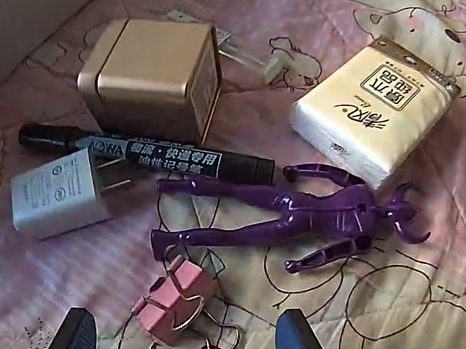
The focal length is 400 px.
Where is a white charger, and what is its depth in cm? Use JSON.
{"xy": [62, 199], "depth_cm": 17.0}
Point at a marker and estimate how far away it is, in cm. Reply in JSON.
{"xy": [146, 153], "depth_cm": 18.2}
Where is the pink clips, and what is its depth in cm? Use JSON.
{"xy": [176, 303], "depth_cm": 15.0}
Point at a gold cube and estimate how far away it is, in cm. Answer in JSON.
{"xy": [153, 75], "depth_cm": 15.7}
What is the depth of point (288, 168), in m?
0.17
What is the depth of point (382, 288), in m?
0.15
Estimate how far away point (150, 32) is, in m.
0.17
